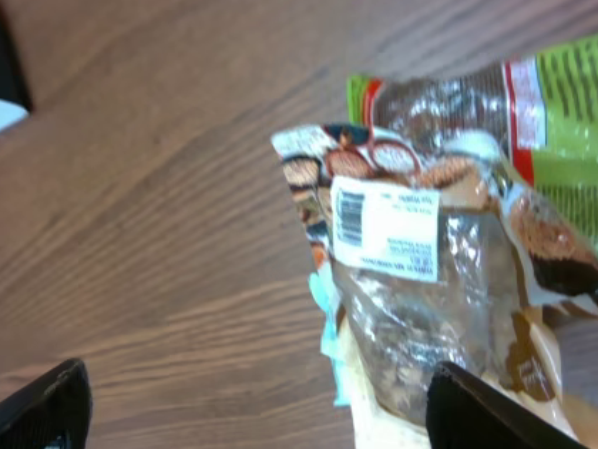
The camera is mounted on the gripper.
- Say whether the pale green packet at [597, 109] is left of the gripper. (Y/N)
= N
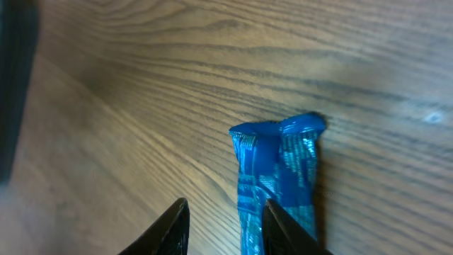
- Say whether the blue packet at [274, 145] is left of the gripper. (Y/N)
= N
